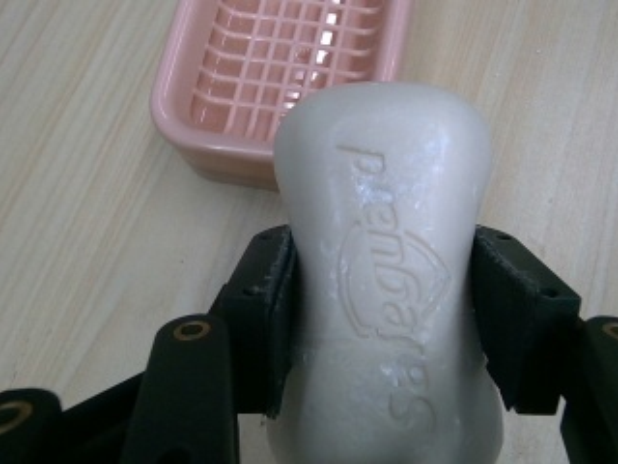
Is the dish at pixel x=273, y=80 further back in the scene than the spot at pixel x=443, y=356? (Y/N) Y
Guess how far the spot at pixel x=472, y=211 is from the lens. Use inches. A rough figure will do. 3 inches
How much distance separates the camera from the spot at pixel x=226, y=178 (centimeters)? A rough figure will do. 17 centimeters
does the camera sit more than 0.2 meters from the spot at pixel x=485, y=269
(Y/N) N
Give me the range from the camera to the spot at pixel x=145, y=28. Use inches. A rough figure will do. 8 inches
